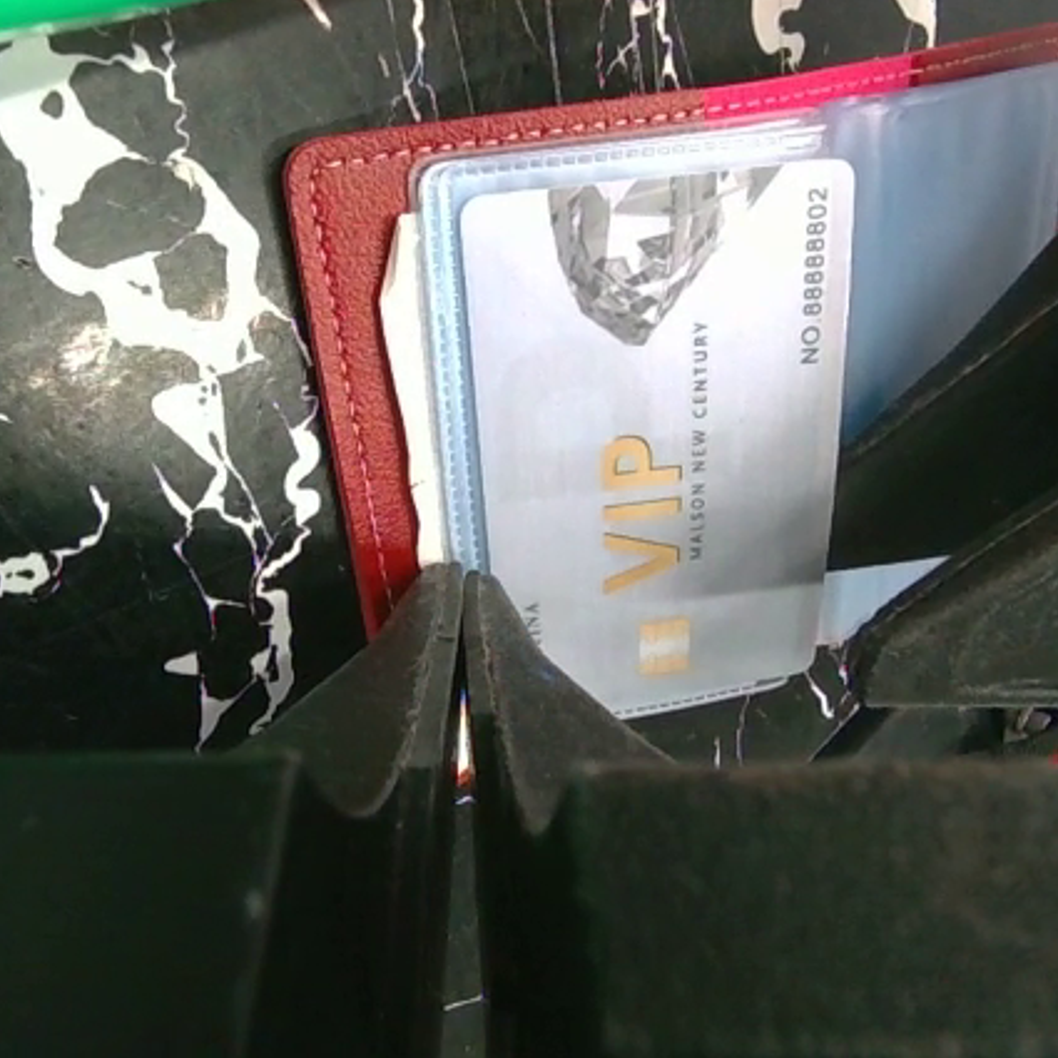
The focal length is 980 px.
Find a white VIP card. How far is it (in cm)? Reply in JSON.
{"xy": [653, 314], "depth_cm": 13.5}
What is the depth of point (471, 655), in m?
0.108
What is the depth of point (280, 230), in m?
0.124
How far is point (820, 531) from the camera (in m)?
0.156
